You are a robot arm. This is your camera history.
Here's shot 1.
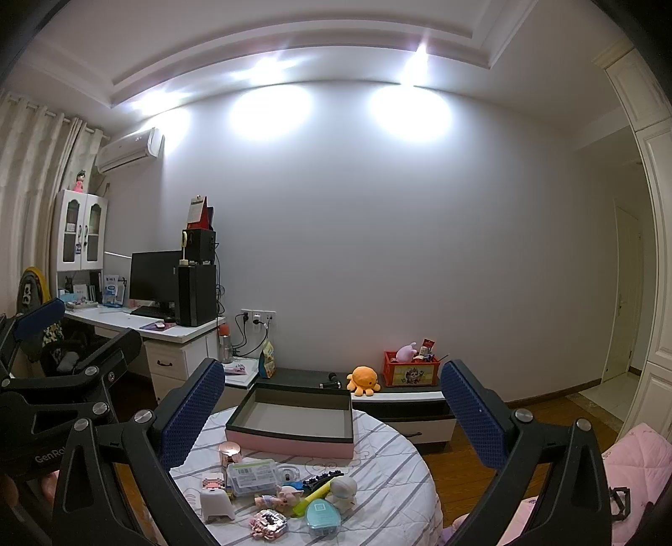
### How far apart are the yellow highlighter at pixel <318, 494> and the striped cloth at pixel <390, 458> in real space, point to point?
0.19 m

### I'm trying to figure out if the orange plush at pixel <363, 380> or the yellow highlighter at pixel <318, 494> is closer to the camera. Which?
The yellow highlighter

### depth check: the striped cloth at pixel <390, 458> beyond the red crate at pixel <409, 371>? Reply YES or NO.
NO

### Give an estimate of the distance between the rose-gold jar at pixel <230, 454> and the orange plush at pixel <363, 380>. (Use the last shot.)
1.05 m

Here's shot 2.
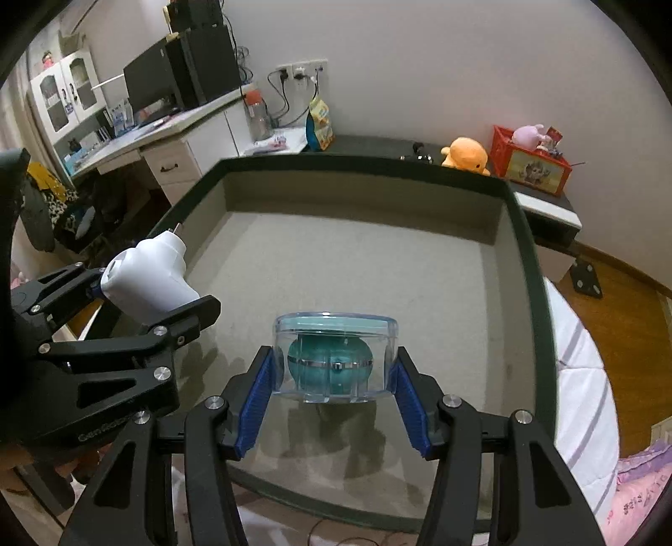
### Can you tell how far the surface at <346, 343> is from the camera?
0.10 m

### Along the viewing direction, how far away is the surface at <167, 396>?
0.08 m

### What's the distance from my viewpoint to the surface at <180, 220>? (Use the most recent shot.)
0.20 m

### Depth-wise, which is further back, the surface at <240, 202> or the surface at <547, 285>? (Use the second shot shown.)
The surface at <240, 202>

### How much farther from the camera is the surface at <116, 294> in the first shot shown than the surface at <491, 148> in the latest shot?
0.83 m

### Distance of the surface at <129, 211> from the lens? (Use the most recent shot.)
1.57 m

